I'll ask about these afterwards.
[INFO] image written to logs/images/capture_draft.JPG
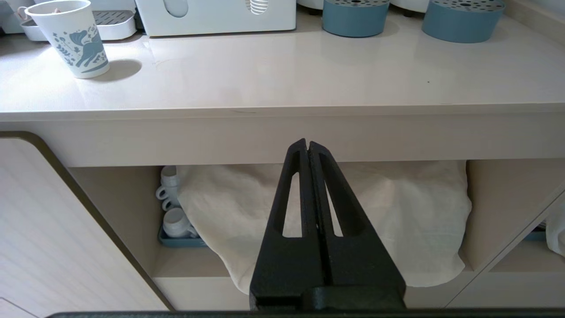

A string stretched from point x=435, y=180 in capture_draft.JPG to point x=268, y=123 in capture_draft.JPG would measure 48 cm.
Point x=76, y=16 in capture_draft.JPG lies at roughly 37 cm from the camera.
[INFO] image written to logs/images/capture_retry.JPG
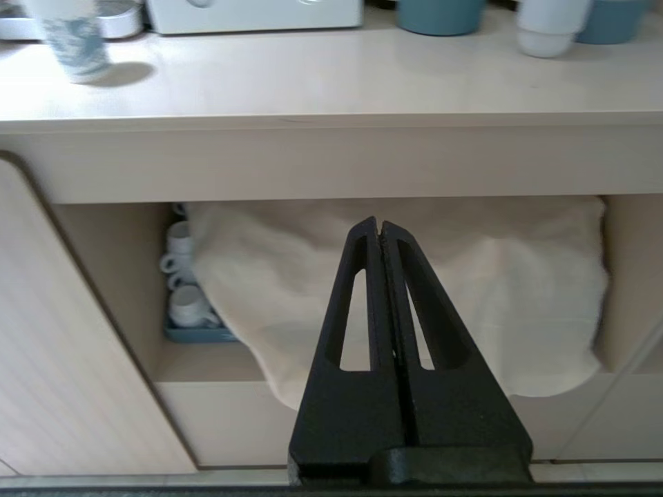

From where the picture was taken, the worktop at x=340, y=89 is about 47 cm away.
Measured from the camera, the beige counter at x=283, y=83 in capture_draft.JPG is 40 cm away.
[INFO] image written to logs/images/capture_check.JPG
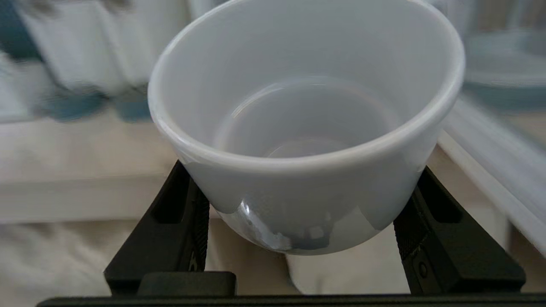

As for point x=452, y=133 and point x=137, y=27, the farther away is point x=137, y=27.
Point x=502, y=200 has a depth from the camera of 28 cm.
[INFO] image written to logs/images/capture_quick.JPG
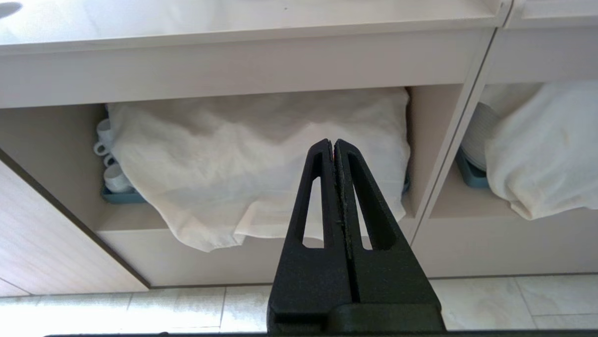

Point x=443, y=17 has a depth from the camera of 40 cm.
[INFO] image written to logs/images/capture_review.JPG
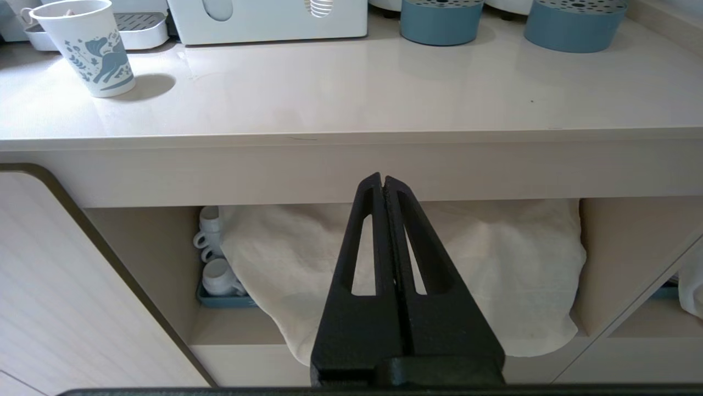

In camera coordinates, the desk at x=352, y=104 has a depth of 40 cm.
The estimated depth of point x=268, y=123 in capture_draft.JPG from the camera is 37 cm.
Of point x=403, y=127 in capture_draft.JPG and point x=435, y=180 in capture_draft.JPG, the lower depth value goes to point x=403, y=127 in capture_draft.JPG.
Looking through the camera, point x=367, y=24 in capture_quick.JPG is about 41 cm away.
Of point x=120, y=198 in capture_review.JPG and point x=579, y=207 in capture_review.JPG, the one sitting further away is point x=579, y=207 in capture_review.JPG.
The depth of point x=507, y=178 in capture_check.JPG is 27 cm.
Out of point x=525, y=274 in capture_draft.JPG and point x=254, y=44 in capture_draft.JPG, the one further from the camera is point x=525, y=274 in capture_draft.JPG.
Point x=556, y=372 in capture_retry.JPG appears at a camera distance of 76 cm.
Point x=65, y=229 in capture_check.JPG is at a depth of 73 cm.
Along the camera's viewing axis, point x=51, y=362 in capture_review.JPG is 71 cm out.
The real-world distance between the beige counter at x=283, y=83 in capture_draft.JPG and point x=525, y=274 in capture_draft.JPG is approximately 79 cm.
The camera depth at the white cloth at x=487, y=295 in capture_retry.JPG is 72 cm.
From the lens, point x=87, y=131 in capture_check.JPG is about 57 cm away.
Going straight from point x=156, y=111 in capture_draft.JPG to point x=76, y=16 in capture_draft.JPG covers 16 cm.
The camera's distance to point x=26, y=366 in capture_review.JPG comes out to 73 cm.
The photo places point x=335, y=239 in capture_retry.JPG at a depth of 74 cm.
